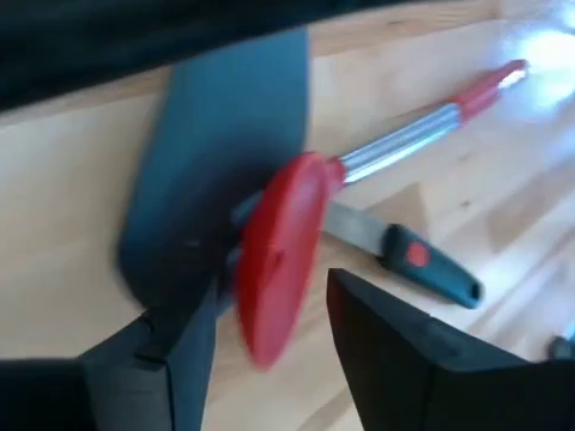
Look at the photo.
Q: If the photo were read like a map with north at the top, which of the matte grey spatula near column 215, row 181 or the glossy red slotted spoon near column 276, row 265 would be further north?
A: The matte grey spatula.
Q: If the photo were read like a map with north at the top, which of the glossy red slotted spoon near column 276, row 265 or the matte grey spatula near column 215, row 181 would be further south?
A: The glossy red slotted spoon.
